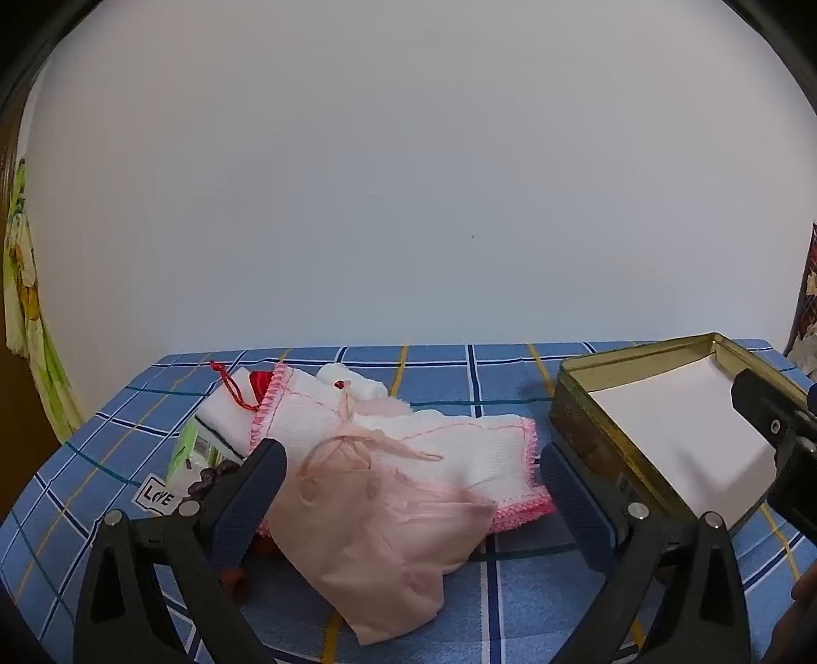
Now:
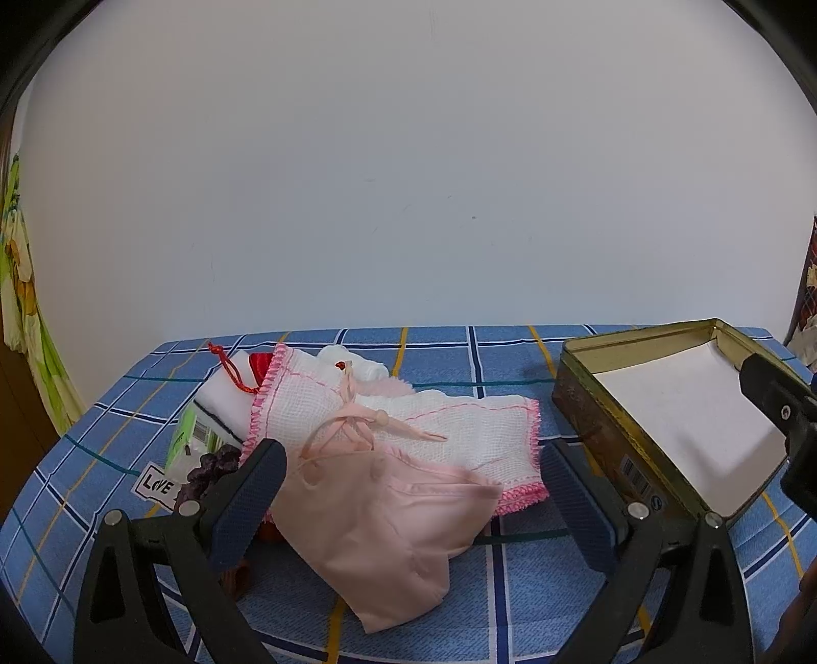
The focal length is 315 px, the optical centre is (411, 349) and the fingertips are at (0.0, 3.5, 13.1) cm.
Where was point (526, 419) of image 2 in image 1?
[522, 438]
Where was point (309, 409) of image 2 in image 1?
[308, 428]
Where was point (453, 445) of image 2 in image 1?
[449, 464]
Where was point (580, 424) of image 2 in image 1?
[577, 442]
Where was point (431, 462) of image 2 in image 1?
[427, 480]
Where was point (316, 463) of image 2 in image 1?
[314, 481]
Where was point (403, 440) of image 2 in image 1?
[400, 459]
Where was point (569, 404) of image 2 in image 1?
[566, 423]
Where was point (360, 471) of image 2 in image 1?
[357, 489]
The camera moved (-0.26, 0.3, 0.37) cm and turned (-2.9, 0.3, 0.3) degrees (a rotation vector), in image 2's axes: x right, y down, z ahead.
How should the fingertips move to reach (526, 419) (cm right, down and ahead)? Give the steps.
In image 1: (522, 438)
Lens distortion: small
Corrected for the turn = (522, 438) rotated by (2.9, -0.3, -0.3) degrees = (519, 420)
Shift in x = 519 - 526 = -7 px, too small to triangulate
Depth ≈ 19.9 cm
Right of the camera ≈ 7.8 cm
Down from the camera ≈ 4.7 cm
Offset = (right, down, depth) - fingertips = (7.8, 4.7, 19.9) - (0.0, 3.5, 13.1) = (7.8, 1.2, 6.8) cm
Would the fingertips close on that exact spot? no
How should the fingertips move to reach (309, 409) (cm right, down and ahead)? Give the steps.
In image 1: (308, 428)
Lens distortion: small
Corrected for the turn = (308, 428) rotated by (2.9, -0.3, -0.3) degrees = (308, 412)
Shift in y = 412 - 409 = 3 px, too small to triangulate
Depth ≈ 16.8 cm
Right of the camera ≈ -5.7 cm
Down from the camera ≈ 3.3 cm
Offset = (right, down, depth) - fingertips = (-5.7, 3.3, 16.8) - (0.0, 3.5, 13.1) = (-5.7, -0.2, 3.7) cm
Would the fingertips close on that exact spot? no
